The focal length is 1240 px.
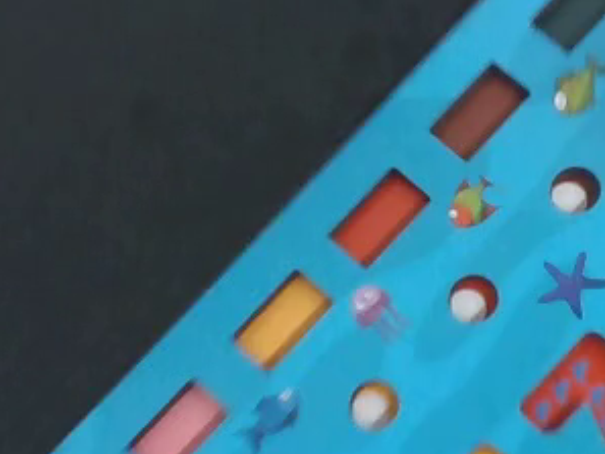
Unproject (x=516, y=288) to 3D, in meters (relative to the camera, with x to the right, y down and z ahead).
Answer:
(0.053, 0.015, 0.303)

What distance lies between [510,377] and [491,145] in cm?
6.2

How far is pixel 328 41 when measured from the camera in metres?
0.344

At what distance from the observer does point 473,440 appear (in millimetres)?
295

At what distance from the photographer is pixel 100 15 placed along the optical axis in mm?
363

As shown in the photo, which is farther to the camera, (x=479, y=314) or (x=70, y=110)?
(x=70, y=110)

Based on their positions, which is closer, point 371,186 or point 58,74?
point 371,186

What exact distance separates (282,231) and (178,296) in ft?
0.108

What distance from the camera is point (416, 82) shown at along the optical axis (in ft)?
1.088

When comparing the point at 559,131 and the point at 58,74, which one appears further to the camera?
the point at 58,74

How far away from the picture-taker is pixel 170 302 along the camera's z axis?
331mm

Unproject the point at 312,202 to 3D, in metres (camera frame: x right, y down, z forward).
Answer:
(0.003, -0.006, 0.327)

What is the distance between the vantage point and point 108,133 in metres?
0.351

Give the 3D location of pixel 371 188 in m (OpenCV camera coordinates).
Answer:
(0.018, -0.010, 0.323)

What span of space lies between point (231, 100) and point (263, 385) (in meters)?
0.083

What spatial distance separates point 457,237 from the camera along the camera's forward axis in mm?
311

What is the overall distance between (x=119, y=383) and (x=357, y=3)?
0.122 meters

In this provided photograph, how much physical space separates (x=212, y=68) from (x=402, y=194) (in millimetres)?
68

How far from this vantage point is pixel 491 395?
0.973 feet

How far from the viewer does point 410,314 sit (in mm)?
306

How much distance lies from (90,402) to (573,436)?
0.126m
